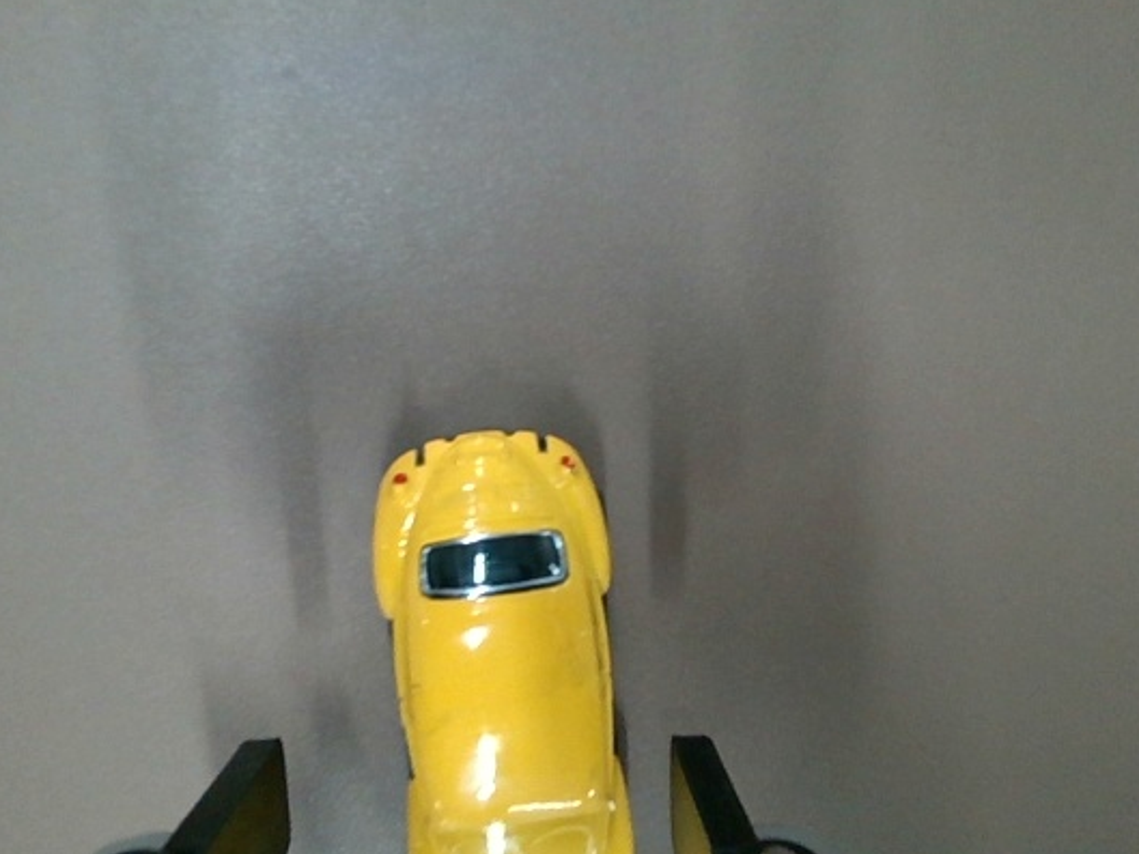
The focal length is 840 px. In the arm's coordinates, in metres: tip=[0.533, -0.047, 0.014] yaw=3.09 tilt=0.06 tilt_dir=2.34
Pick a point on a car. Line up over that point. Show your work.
Car: pixel (498, 704)
Going straight down, the gripper lands at: (479, 762)
Gap right in the picture ≈ 0.003 m
Gap up in the picture ≈ 0.017 m
Picture right, in the arm's axes = (cos(yaw), sin(yaw)) = (cos(3.09), sin(3.09)) = (-0.999, 0.052)
Picture up, in the arm's axes = (-sin(yaw), cos(yaw)) = (-0.052, -0.999)
Move = gap right × picture right + gap up × picture up = 0.003 × (-0.999, 0.052) + 0.017 × (-0.052, -0.999) = (-0.004, -0.017) m
Goal = tip + move = (0.533, -0.047) + (-0.004, -0.017) = (0.529, -0.064) m
Distance to move = √((-0.004)² + (-0.017)²) = 0.017 m
Lined up before moving (within 0.02 m)? 0.017 < 0.02, so yes
